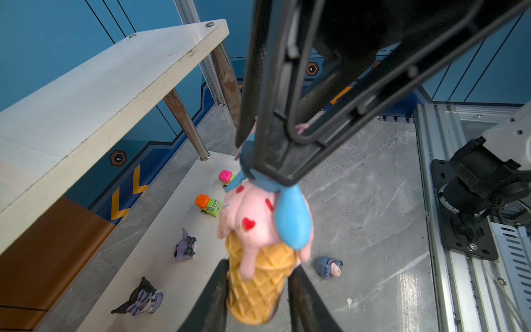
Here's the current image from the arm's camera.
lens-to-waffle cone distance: 0.071 meters.
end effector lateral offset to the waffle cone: 0.002 meters to the left.
